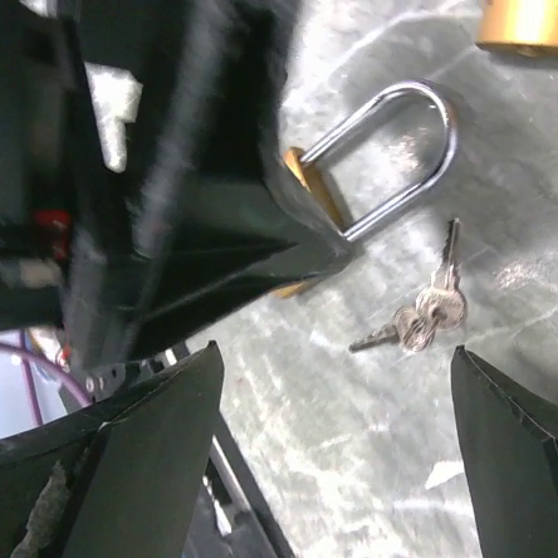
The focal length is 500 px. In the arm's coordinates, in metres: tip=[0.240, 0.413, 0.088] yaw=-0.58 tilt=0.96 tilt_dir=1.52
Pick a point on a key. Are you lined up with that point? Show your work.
Key: at (441, 302)
Going straight down, the gripper lands at: (438, 331)
Offset right in the image: about 0.000 m
Offset up in the image: about 0.012 m
Image right, in the arm's axes = (cos(yaw), sin(yaw)) = (cos(-0.58), sin(-0.58)) = (0.836, -0.548)
Image up, in the arm's axes = (-sin(yaw), cos(yaw)) = (0.548, 0.836)
Move = offset right * image right + offset up * image up = 0.000 * (0.836, -0.548) + 0.012 * (0.548, 0.836) = (0.007, 0.010) m
Goal = tip + move = (0.240, 0.413) + (0.007, 0.010) = (0.247, 0.423) m
Length of the move = sqrt(0.007^2 + 0.010^2) = 0.012 m
Lined up (within 0.02 m)? 0.012 < 0.02, so yes
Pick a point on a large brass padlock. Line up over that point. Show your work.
Large brass padlock: at (388, 206)
Going straight down, the gripper lands at: (438, 331)
Offset right in the image: about -0.023 m
Offset up in the image: about 0.052 m
Image right, in the arm's axes = (cos(yaw), sin(yaw)) = (cos(-0.58), sin(-0.58)) = (0.836, -0.548)
Image up, in the arm's axes = (-sin(yaw), cos(yaw)) = (0.548, 0.836)
Move = offset right * image right + offset up * image up = -0.023 * (0.836, -0.548) + 0.052 * (0.548, 0.836) = (0.009, 0.056) m
Goal = tip + move = (0.240, 0.413) + (0.009, 0.056) = (0.249, 0.469) m
Length of the move = sqrt(0.009^2 + 0.056^2) = 0.057 m
Already lined up (within 0.02 m)? 0.057 >= 0.02, so no
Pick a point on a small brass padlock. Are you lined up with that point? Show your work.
Small brass padlock: at (532, 28)
Going straight down, the gripper lands at: (438, 331)
Offset right in the image: about 0.039 m
Offset up in the image: about 0.105 m
Image right, in the arm's axes = (cos(yaw), sin(yaw)) = (cos(-0.58), sin(-0.58)) = (0.836, -0.548)
Image up, in the arm's axes = (-sin(yaw), cos(yaw)) = (0.548, 0.836)
Move = offset right * image right + offset up * image up = 0.039 * (0.836, -0.548) + 0.105 * (0.548, 0.836) = (0.090, 0.066) m
Goal = tip + move = (0.240, 0.413) + (0.090, 0.066) = (0.330, 0.479) m
Length of the move = sqrt(0.090^2 + 0.066^2) = 0.112 m
Lined up (within 0.02 m)? 0.112 >= 0.02, so no
